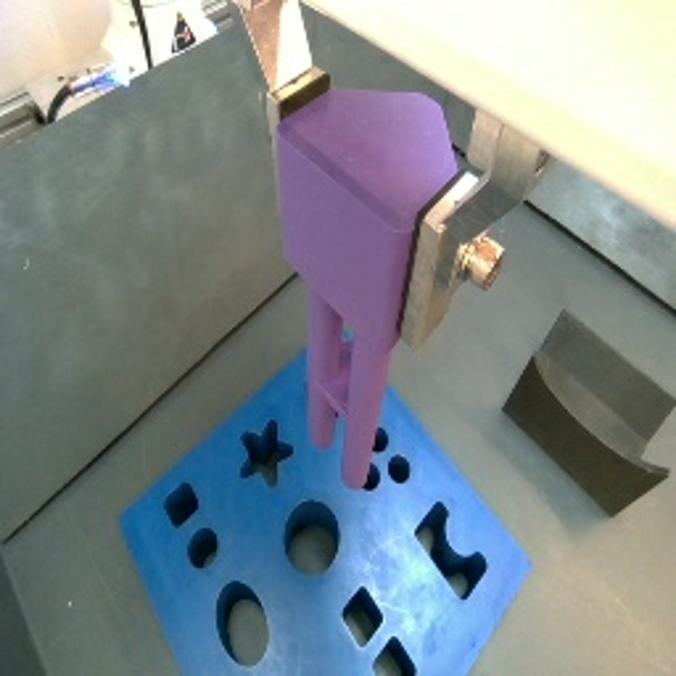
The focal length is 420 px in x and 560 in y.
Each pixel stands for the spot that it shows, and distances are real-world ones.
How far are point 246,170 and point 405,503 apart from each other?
290mm

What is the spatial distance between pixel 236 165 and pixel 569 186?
0.420 m

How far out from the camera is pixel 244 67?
0.412m

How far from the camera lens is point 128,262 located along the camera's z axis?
14.66 inches

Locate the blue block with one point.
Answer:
(331, 542)

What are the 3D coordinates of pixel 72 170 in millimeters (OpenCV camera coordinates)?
(-206, -103, 328)

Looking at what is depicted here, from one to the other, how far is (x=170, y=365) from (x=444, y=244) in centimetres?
35.2

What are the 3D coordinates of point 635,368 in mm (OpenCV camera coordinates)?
(301, 20, 404)

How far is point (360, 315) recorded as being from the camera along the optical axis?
153 mm

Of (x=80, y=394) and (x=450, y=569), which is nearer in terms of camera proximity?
(x=450, y=569)

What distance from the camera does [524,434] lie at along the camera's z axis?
1.344 feet

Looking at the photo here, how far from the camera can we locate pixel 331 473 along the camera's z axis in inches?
13.21

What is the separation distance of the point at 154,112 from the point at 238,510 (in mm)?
272

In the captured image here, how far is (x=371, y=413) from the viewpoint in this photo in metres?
0.184

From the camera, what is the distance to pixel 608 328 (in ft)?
1.543

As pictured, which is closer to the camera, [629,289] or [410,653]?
[410,653]

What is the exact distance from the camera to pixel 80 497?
37.2 centimetres

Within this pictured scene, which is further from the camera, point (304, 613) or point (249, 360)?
point (249, 360)
